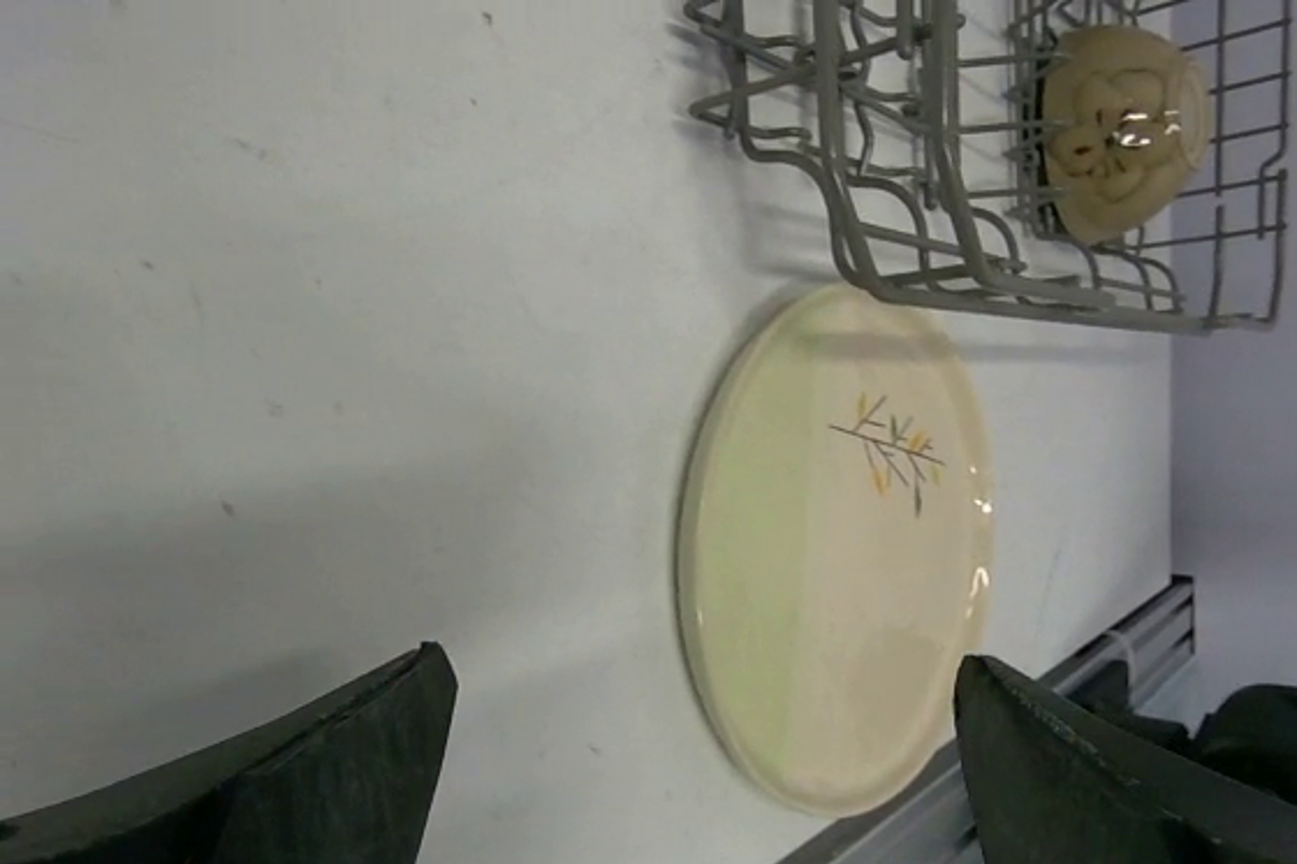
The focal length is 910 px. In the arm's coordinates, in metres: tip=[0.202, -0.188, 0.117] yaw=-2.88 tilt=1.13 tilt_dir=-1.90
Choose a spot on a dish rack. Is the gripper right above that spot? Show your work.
Dish rack: pixel (953, 137)
Spot straight below the gripper: (372, 622)
Error right in the picture ≈ 0.099 m
Error up in the picture ≈ 0.123 m
Picture right, in the arm's axes = (cos(yaw), sin(yaw)) = (cos(-2.88), sin(-2.88)) = (-0.966, -0.259)
Picture up, in the arm's axes = (-sin(yaw), cos(yaw)) = (0.259, -0.966)
Move = error right · picture right + error up · picture up = 0.099 · (-0.966, -0.259) + 0.123 · (0.259, -0.966) = (-0.064, -0.144) m
New position = tip + move = (0.202, -0.188) + (-0.064, -0.144) = (0.138, -0.332) m
Length of the move = √((-0.064)² + (-0.144)²) = 0.158 m
Lined up (within 0.02 m)? 0.158 ≥ 0.02, so no
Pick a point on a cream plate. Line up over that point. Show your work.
Cream plate: pixel (834, 538)
Spot straight below the gripper: (372, 622)
Error right in the picture ≈ 0.192 m
Error up in the picture ≈ 0.021 m
Picture right, in the arm's axes = (cos(yaw), sin(yaw)) = (cos(-2.88), sin(-2.88)) = (-0.966, -0.259)
Picture up, in the arm's axes = (-sin(yaw), cos(yaw)) = (0.259, -0.966)
Move = error right · picture right + error up · picture up = 0.192 · (-0.966, -0.259) + 0.021 · (0.259, -0.966) = (-0.180, -0.070) m
New position = tip + move = (0.202, -0.188) + (-0.180, -0.070) = (0.022, -0.258) m
Length of the move = √((-0.180)² + (-0.070)²) = 0.193 m
Already lined up (within 0.02 m)? 0.193 ≥ 0.02, so no
